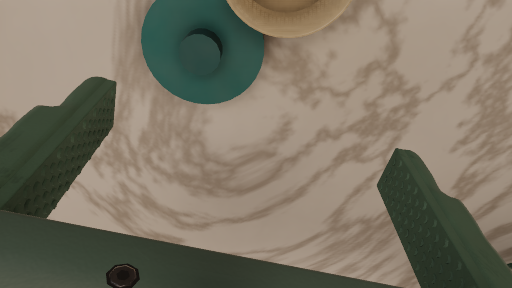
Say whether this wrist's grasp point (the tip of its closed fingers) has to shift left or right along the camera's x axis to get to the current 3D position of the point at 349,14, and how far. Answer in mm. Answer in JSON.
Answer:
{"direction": "right", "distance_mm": 81}

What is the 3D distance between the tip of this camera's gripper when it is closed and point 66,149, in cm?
7.1

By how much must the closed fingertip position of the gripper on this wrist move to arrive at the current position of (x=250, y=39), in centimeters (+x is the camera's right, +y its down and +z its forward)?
(-0.5, -8.9, 18.3)

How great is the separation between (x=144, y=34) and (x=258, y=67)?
0.343 feet

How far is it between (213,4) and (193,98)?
3.54 inches

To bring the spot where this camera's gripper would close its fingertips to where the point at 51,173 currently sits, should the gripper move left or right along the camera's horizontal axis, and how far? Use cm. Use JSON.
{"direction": "left", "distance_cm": 5.3}

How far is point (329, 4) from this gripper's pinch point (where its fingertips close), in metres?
0.185

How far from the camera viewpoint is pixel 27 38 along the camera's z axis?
35.0 cm

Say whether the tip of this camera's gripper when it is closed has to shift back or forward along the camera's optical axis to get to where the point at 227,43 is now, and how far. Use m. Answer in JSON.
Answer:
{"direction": "forward", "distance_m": 0.185}

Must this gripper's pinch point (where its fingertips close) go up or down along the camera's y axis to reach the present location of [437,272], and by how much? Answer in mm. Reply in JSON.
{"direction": "down", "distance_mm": 40}

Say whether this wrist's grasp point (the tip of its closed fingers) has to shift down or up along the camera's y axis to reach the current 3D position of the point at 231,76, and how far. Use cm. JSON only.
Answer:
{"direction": "up", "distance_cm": 6.0}

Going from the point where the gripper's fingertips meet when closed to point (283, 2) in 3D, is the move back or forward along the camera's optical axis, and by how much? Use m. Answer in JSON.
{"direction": "forward", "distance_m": 0.166}

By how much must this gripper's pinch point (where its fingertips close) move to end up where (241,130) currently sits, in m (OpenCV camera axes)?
(-0.015, -0.011, 0.241)

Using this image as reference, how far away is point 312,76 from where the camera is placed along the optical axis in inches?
14.20

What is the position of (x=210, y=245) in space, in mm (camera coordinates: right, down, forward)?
(-57, 128, 480)

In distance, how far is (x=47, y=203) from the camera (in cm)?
10.1

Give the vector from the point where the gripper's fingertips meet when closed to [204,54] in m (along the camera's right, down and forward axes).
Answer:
(-0.044, -0.073, 0.171)

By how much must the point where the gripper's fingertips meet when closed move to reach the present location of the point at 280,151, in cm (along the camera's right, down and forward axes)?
(2.6, 1.1, 25.2)

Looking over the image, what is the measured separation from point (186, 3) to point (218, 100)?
9.2cm

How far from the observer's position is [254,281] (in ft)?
0.204
